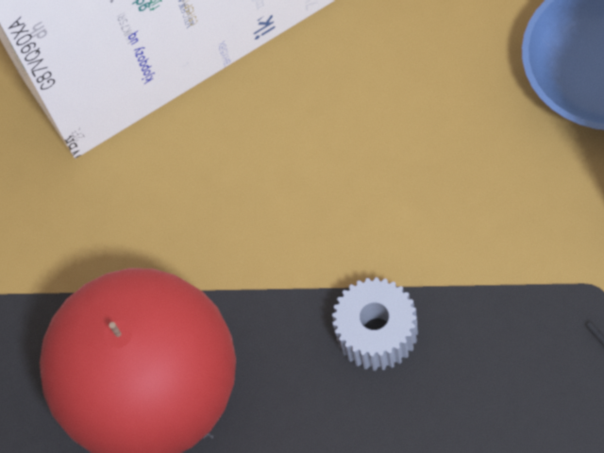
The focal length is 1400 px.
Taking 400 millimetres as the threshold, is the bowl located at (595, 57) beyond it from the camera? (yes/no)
Yes.
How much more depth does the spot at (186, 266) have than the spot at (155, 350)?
Roughly 96 millimetres.
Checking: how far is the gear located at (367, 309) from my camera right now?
I'd estimate 619 millimetres.
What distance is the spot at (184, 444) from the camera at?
Estimated at 577 millimetres.
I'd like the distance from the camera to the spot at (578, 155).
Looks like 655 millimetres.
